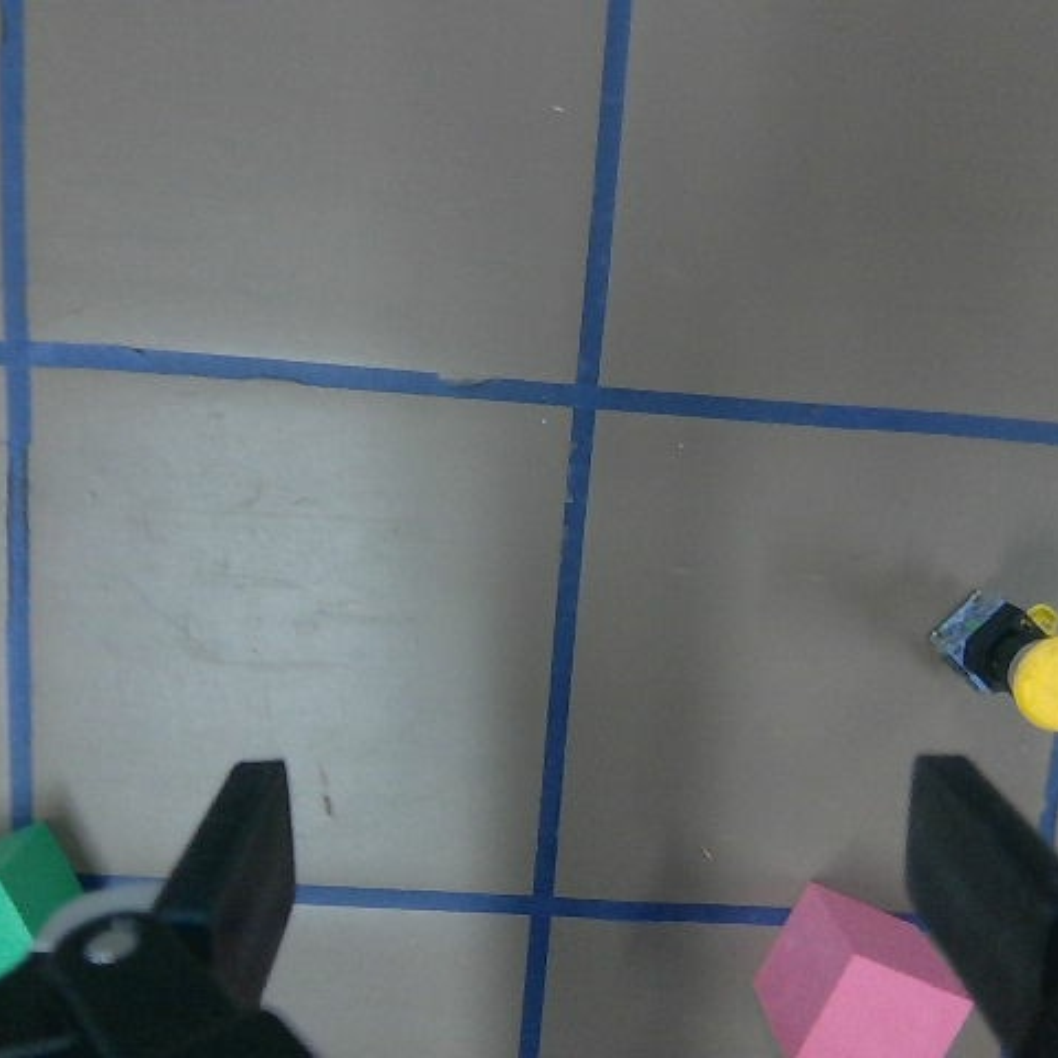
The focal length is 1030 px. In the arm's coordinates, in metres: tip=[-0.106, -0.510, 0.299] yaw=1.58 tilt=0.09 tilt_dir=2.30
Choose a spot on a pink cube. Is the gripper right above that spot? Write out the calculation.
Pink cube: pixel (851, 981)
Going straight down, the gripper lands at: (522, 514)
Offset right in the image ≈ 0.133 m
Offset up in the image ≈ -0.193 m
Image right, in the arm's axes = (cos(yaw), sin(yaw)) = (cos(1.58), sin(1.58)) = (-0.009, 1.000)
Image up, in the arm's axes = (-sin(yaw), cos(yaw)) = (-1.000, -0.009)
Move = offset right × image right + offset up × image up = 0.133 × (-0.009, 1.000) + (-0.193) × (-1.000, -0.009) = (0.192, 0.135) m
Goal = tip + move = (-0.106, -0.510) + (0.192, 0.135) = (0.086, -0.375) m
Distance to move = √(0.192² + 0.135²) = 0.235 m
Lined up (within 0.02 m)? 0.235 ≥ 0.02, so no
